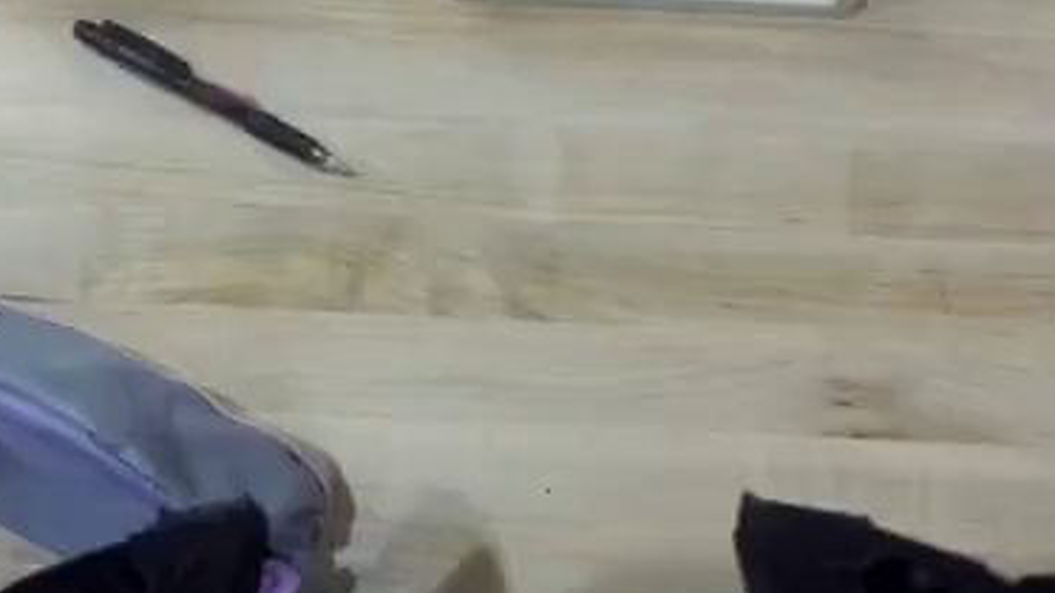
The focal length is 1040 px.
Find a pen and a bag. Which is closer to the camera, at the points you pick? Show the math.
Pen: at (205, 92), depth ≈ 46.6 cm
Bag: at (60, 418), depth ≈ 34.2 cm
Compare the depths: 34.2 < 46.6
Answer: bag
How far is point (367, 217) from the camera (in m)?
0.459
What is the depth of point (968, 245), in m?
0.451
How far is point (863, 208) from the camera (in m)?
0.455
